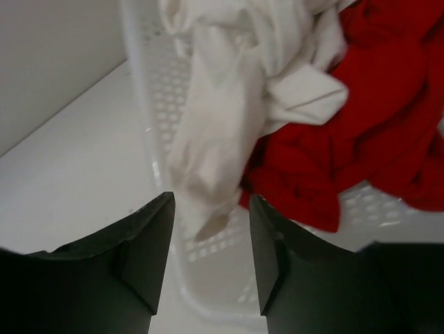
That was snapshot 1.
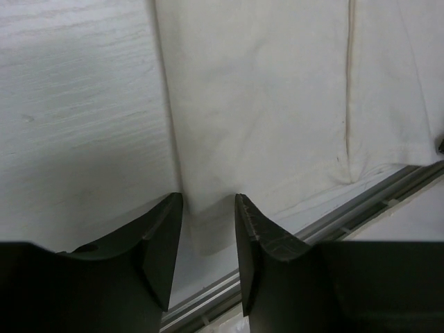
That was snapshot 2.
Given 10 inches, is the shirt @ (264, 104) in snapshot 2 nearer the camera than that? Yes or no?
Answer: Yes.
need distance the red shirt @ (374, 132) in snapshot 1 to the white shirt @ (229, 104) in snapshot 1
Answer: Roughly 4.8 inches in a straight line.
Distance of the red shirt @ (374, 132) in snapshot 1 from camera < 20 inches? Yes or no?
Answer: Yes.
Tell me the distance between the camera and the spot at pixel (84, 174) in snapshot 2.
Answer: About 4.9 inches.
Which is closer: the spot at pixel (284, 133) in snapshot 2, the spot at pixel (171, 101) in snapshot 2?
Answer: That would be the spot at pixel (171, 101) in snapshot 2.
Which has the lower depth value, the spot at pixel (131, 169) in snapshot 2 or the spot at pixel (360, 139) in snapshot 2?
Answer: The spot at pixel (131, 169) in snapshot 2, I think.
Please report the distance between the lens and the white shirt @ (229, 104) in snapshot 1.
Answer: It's 9.4 inches away.
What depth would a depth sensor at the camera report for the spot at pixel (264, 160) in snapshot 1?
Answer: It's 10.6 inches away.
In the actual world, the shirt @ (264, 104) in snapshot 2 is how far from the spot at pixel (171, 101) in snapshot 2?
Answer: About 2.2 inches.
